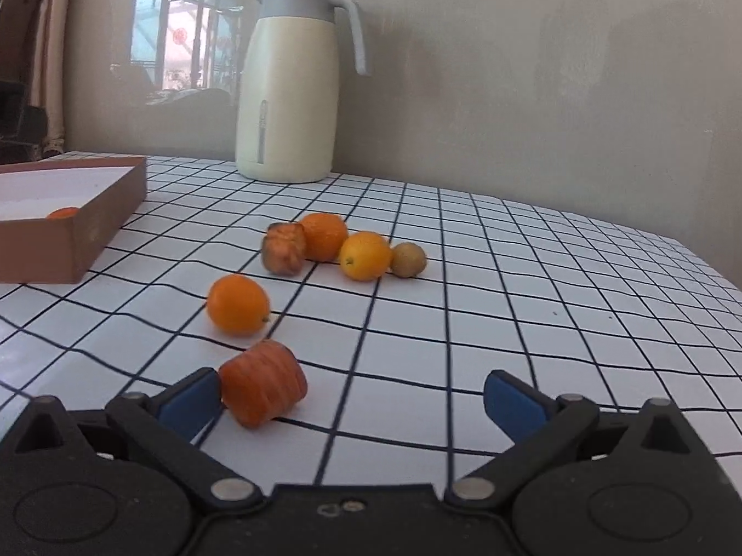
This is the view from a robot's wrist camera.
Q: To push the orange seen at (238, 303) away from the small brown fruit seen at (408, 258), which side of the orange seen at (238, 303) does my hand go on, left or right, from the camera's view?
A: left
B: right
A: B: right
Q: If the small brown fruit seen at (408, 258) is pushed straight away from the orange seen at (238, 303), which way does the small brown fruit seen at (408, 258) slide in the image, left or right?
A: left
B: right
A: B: right
Q: If the image is read out row by row starting from the top, is the cream thermos jug seen at (289, 88) reached after the orange seen at (238, 303)?
A: yes
B: no
A: B: no
Q: Sorting objects by depth in ascending order, with depth measured from the camera, which comes last, the cream thermos jug seen at (289, 88) or the orange seen at (238, 303)?
A: the cream thermos jug
B: the orange
A: A: the cream thermos jug
